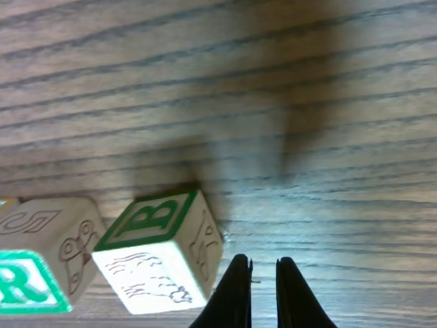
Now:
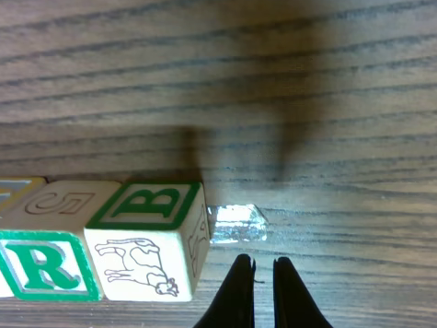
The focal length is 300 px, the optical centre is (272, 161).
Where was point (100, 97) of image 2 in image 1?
[59, 122]
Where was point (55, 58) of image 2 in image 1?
[14, 89]
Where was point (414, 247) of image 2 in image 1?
[376, 252]
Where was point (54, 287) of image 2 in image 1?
[27, 302]
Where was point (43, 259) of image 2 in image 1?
[11, 277]
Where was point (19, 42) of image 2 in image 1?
out of view
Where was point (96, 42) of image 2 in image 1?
[48, 73]
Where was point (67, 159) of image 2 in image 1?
[37, 180]
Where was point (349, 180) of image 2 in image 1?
[302, 190]
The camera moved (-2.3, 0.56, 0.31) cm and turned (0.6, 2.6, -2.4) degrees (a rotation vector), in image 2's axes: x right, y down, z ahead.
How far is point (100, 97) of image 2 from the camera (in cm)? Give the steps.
In image 1: (59, 122)
Lens distortion: small
Without the rotation = (59, 122) rotated by (-0.6, -2.6, 2.4) degrees = (40, 114)
Shift in x = 40 - 100 = -60 px
Pixels from centre = 40 - 272 = -232 px
Depth = (focal length * move right - pixels from centre * move ahead) / shift = (300 * (-2.3) - (-232) * 0.31) / (-60) = (-690 - (-71.92)) / (-60) = -618.08 / (-60) = 10.3 cm
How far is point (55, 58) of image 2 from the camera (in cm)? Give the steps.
In image 1: (14, 89)
Lens distortion: small
Without the rotation = (14, 89) rotated by (-0.6, -2.6, 2.4) degrees = (-7, 78)
Shift in x = -7 - 55 = -62 px
Pixels from centre = -7 - 272 = -279 px
Depth = (focal length * move right - pixels from centre * move ahead) / shift = (300 * (-2.3) - (-279) * 0.31) / (-62) = (-690 - (-86.49)) / (-62) = -603.51 / (-62) = 9.7 cm
